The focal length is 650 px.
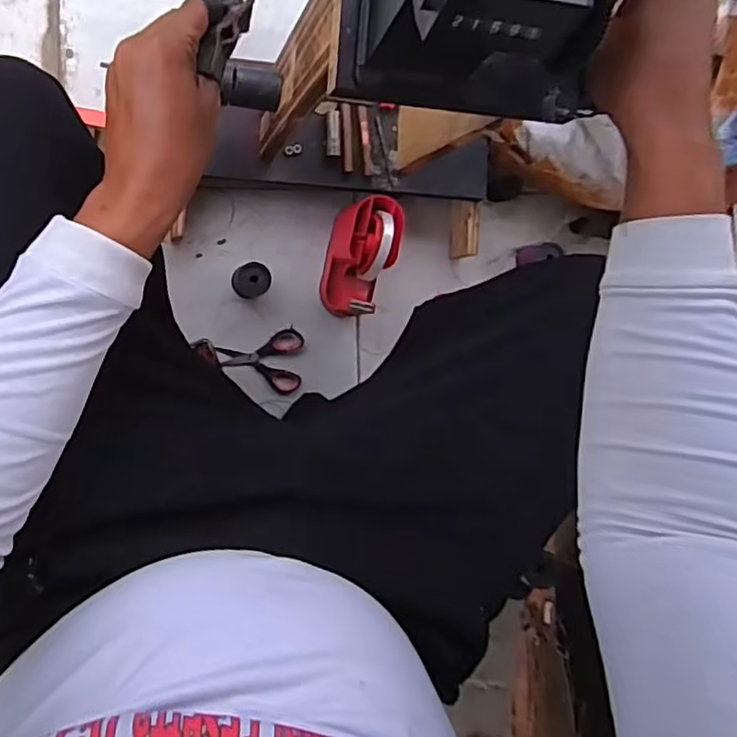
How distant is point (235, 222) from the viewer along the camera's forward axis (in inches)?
32.34

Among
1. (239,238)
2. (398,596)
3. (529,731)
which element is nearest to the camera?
(398,596)

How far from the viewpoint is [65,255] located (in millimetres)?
359

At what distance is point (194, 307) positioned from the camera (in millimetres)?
817

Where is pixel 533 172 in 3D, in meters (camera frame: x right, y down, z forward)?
(0.204, -0.264, 0.889)

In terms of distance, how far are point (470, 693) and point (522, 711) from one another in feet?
0.24

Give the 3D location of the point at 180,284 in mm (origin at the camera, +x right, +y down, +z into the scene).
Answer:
(-249, -113, 809)

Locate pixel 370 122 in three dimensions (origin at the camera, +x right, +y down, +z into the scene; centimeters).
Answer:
(-0.3, -31.5, 80.5)

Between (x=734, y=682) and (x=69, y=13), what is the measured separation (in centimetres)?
88.3

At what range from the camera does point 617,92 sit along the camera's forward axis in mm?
444

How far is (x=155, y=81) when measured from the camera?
0.36 metres

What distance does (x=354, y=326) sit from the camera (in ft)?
2.94

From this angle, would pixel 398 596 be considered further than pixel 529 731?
No

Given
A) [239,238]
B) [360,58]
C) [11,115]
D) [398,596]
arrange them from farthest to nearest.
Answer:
[239,238]
[398,596]
[360,58]
[11,115]

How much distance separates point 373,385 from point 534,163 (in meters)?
0.43

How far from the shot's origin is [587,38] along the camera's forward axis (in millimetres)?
381

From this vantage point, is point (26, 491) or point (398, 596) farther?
point (398, 596)

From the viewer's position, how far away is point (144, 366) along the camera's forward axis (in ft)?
1.69

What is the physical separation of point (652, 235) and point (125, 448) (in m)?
0.40

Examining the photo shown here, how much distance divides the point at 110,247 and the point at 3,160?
0.14 meters

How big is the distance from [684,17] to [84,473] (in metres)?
0.51

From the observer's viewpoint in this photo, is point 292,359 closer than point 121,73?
No

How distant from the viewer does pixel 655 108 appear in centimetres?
43.3
